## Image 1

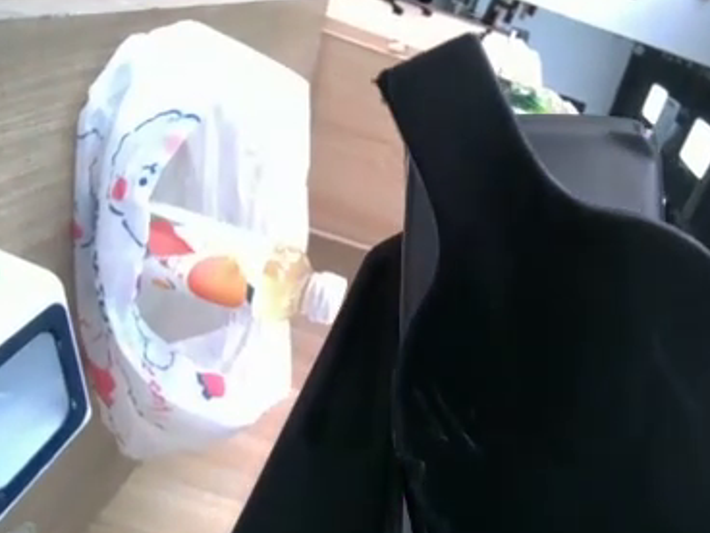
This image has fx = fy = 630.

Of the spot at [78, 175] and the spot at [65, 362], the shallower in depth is the spot at [65, 362].
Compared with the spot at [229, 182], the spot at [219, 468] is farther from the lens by nineteen centimetres.
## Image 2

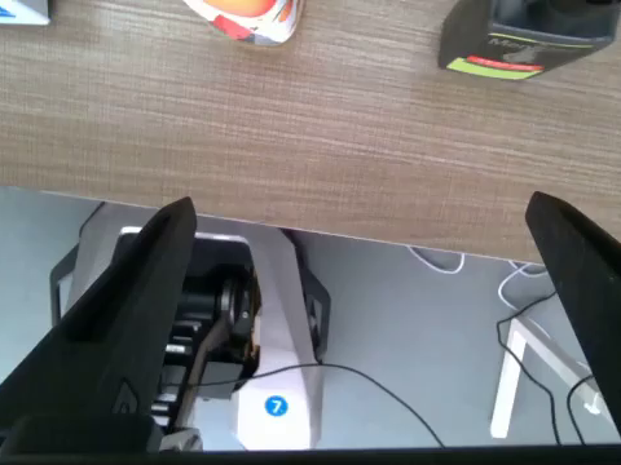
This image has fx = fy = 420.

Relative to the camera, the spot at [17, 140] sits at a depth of thirty-two centimetres.
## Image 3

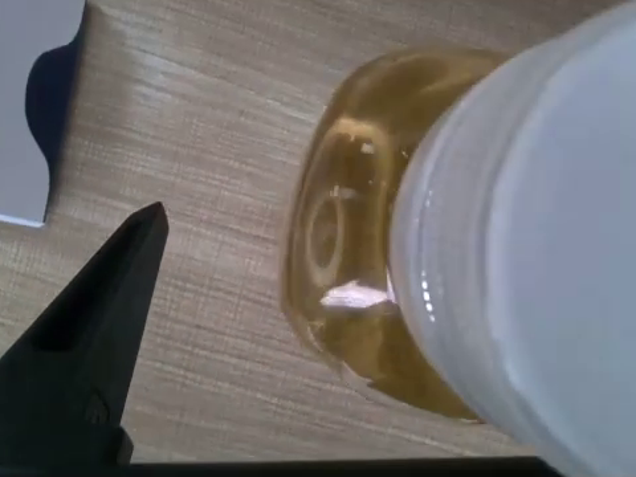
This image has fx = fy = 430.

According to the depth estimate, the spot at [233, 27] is twenty centimetres from the camera.
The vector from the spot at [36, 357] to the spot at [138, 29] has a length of eighteen centimetres.
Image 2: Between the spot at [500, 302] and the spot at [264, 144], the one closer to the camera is the spot at [264, 144].
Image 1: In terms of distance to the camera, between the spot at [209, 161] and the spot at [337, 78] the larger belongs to the spot at [337, 78].
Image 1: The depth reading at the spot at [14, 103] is thirty-seven centimetres.
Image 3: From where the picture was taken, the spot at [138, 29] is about twenty centimetres away.
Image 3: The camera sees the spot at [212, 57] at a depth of twenty centimetres.
